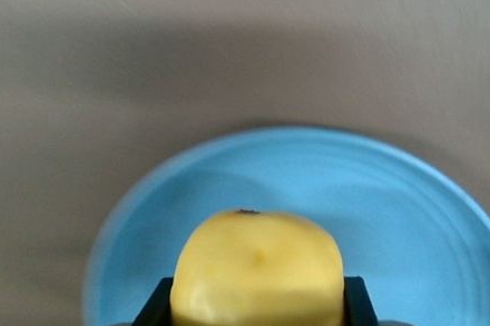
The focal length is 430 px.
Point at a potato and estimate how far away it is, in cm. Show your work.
Position in the image: (257, 302)
Endpoints: (170, 309), (343, 309)
Apparent span = 343 − 170 = 173 px
Physical span ≈ 5.4 cm
Distance from the camera = focal length × physical span ÷ apparent span = 430 × 5.4 ÷ 173 = 13.4 cm
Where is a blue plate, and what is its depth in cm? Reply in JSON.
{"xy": [433, 241], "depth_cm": 19.4}
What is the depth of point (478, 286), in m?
0.194
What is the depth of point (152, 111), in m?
0.200
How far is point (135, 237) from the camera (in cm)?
20.3
